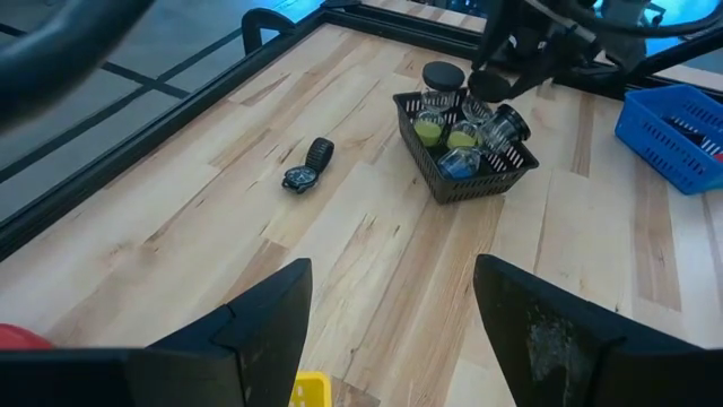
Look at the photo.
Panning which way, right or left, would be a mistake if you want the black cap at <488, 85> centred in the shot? left
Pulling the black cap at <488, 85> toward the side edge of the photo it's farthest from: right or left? left
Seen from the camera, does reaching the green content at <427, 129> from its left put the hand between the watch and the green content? yes
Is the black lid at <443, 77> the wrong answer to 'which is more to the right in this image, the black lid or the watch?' no
